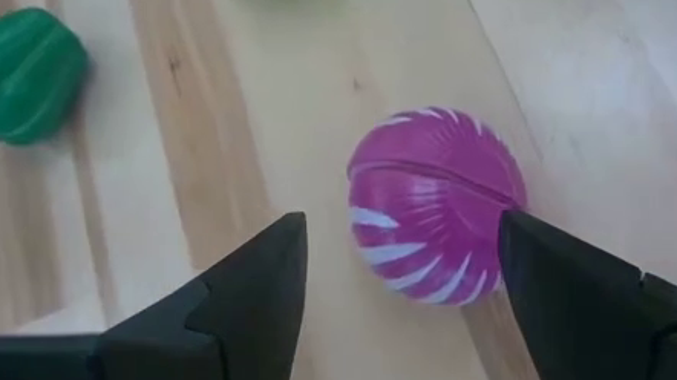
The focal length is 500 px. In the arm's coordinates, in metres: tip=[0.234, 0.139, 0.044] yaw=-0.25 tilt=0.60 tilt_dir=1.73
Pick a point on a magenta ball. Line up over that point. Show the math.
Magenta ball: at (435, 178)
Going straight down, the gripper lands at: (415, 229)
Offset right in the image: about 0.005 m
Offset up in the image: about 0.013 m
Image right, in the arm's axes = (cos(yaw), sin(yaw)) = (cos(-0.25), sin(-0.25)) = (0.969, -0.247)
Image up, in the arm's axes = (-sin(yaw), cos(yaw)) = (0.247, 0.969)
Move = offset right * image right + offset up * image up = 0.005 * (0.969, -0.247) + 0.013 * (0.247, 0.969) = (0.008, 0.011) m
New position = tip + move = (0.234, 0.139) + (0.008, 0.011) = (0.242, 0.150) m
Distance to move = sqrt(0.008^2 + 0.011^2) = 0.014 m
Lined up before moving (within 0.02 m)? 0.014 < 0.02, so yes
